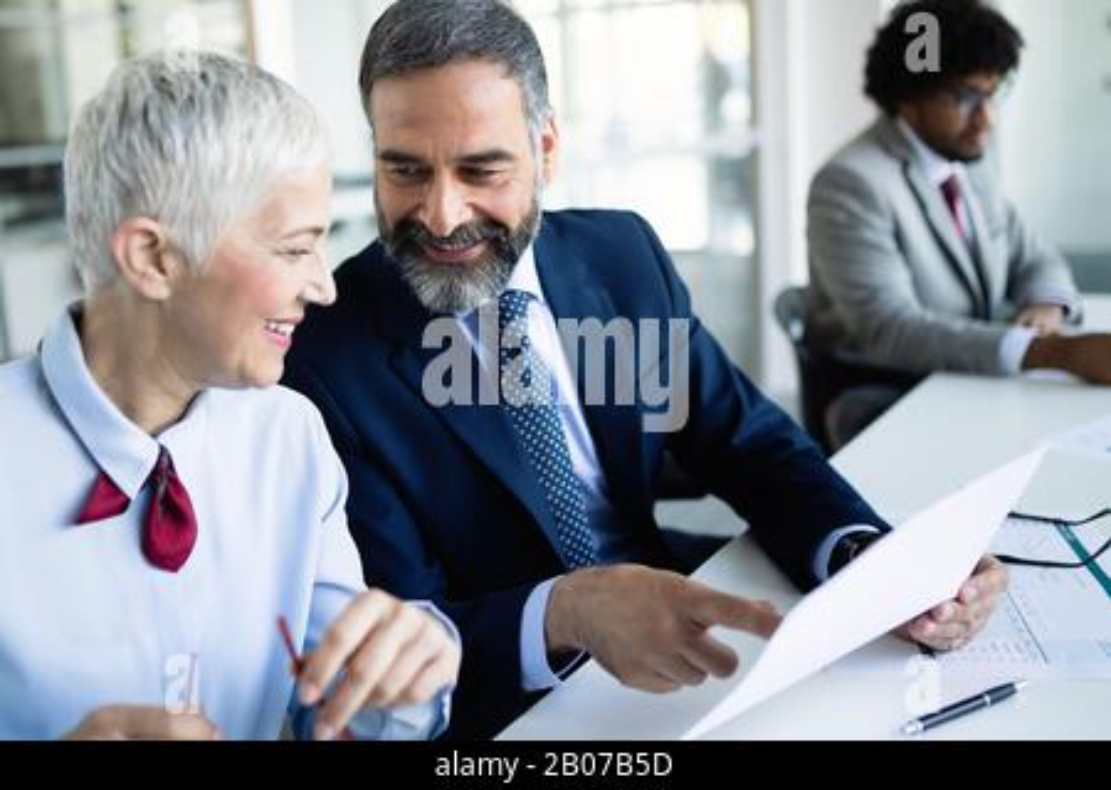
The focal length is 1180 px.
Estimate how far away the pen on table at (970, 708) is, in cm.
93.9
